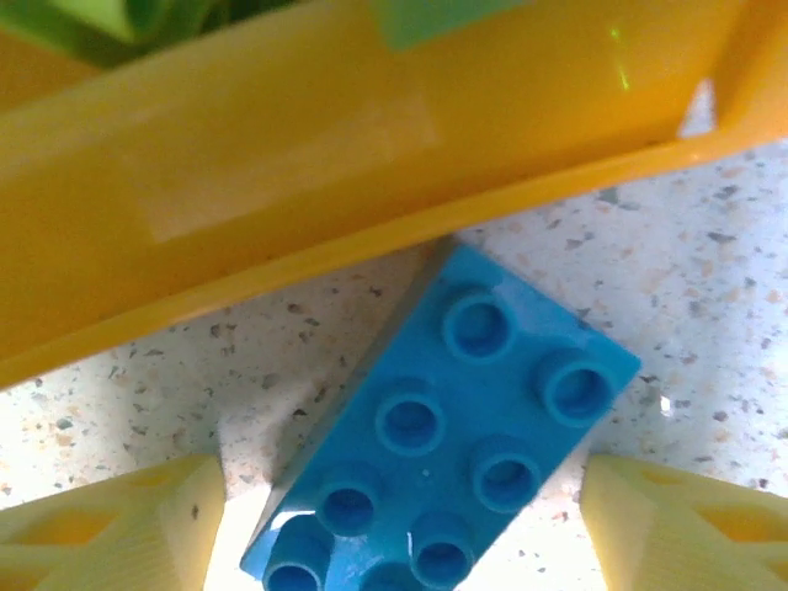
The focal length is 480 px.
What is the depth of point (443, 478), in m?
0.07
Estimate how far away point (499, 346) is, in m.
0.06
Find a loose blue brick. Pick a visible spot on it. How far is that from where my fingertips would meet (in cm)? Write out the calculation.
Where the fingertips would meet: pixel (403, 479), depth: about 9.3 cm
Loose blue brick: pixel (443, 431), depth: about 6.6 cm
Forward = object depth - fingertip depth = 6.6 - 9.3 = -2.7 cm
Right of the fingertips: about 0.5 cm
Down from the fingertips: about -1.7 cm
Total distance = sqrt(forward^2 + right^2 + down^2) = sqrt((-2.7)^2 + 0.5^2 + (-1.7)^2) = 3.2 cm
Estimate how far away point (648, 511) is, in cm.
7.1
